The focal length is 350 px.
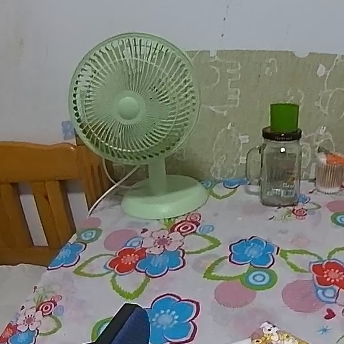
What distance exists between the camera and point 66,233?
888 millimetres

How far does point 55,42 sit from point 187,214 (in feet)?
1.679

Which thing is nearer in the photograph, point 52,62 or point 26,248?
point 52,62

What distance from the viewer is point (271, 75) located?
0.688 metres

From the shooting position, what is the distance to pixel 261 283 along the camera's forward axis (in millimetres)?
426

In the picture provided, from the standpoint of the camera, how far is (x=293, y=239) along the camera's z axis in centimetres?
51.6

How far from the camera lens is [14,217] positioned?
91.4 centimetres

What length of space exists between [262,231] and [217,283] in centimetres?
15.1

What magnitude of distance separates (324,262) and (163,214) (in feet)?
0.996

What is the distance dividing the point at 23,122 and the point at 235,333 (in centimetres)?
73.5

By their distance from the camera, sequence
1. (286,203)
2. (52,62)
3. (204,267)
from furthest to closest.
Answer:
(52,62), (286,203), (204,267)

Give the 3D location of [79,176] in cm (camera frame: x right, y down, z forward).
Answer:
(-22.4, 0.8, 81.6)

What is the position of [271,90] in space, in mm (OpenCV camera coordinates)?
(201, -174, 699)

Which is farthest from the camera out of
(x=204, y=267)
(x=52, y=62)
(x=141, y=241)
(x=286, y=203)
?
(x=52, y=62)

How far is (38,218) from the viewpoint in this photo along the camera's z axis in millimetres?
912

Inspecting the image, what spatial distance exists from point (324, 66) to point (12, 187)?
824mm

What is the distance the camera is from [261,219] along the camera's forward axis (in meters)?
0.594

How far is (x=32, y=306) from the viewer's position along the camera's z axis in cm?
43.4

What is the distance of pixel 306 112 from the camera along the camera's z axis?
69.7 cm

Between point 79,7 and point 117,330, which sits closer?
point 117,330

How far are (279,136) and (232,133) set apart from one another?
17.2 cm

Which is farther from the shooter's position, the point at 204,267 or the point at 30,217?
the point at 30,217

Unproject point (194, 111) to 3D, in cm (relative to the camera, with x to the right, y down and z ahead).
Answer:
(3.3, -9.7, 55.1)
